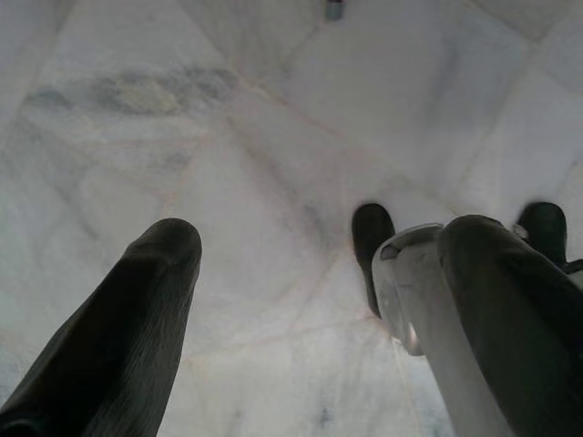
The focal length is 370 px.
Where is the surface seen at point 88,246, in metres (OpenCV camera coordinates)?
(-0.363, 0.049, 0.636)

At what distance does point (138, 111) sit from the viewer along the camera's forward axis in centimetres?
60.8

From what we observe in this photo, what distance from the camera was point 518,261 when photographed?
0.074 metres

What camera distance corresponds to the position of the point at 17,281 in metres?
0.649

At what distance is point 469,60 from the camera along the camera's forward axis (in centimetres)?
56.6

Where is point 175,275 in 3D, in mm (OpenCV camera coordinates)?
(-26, 12, 78)

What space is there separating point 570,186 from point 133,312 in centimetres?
69.1

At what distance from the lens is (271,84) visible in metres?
0.587

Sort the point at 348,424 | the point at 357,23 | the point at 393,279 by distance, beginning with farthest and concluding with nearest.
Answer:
the point at 348,424, the point at 357,23, the point at 393,279

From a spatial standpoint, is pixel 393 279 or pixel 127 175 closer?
pixel 393 279

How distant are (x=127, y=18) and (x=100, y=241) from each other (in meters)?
0.378

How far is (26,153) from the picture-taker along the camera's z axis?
24.76 inches

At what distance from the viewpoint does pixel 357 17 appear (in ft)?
1.867

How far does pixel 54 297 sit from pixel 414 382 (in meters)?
0.648

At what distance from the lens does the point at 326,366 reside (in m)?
0.622

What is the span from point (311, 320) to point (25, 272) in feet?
1.699

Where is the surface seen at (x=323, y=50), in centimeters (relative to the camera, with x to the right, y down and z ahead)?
(4.5, -26.6, 57.7)

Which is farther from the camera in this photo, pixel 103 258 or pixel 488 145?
pixel 103 258

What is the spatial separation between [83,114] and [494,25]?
2.236 feet

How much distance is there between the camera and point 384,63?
1.880 feet

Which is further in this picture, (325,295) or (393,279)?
(325,295)

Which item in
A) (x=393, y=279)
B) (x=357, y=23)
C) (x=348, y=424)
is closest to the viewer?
(x=393, y=279)

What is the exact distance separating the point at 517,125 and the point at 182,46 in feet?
1.808
